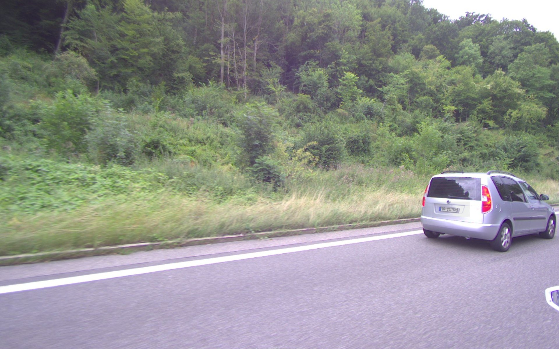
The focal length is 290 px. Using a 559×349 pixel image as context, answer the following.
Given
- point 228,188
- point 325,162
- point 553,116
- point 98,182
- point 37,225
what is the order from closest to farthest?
point 37,225, point 98,182, point 228,188, point 325,162, point 553,116

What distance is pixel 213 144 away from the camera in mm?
24984

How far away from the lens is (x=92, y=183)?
8418 mm

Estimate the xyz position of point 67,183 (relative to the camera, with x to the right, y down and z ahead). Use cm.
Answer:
(-610, 20, 819)

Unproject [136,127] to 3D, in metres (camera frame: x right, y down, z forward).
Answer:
(-11.86, -3.87, 23.42)

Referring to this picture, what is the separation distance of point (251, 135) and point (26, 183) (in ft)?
24.4

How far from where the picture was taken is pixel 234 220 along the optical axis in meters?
6.89

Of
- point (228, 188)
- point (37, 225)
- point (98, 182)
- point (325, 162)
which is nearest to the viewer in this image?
point (37, 225)

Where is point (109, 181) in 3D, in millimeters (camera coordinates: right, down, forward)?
(-5120, 153, 8523)

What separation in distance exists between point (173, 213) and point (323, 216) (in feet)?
13.1

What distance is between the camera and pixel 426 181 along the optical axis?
555 centimetres

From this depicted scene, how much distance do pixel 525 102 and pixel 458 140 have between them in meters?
24.5

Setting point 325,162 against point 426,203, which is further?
point 325,162

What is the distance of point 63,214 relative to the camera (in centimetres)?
585

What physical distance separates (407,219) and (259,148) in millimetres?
7961

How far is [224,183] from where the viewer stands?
10.4 metres

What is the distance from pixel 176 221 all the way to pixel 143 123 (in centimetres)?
2155

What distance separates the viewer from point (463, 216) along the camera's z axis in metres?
5.14

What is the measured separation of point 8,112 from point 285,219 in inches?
933

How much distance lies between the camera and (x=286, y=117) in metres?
44.5

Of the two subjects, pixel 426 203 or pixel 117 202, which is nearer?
pixel 426 203

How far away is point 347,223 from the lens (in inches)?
331

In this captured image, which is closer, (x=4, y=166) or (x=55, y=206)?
(x=55, y=206)
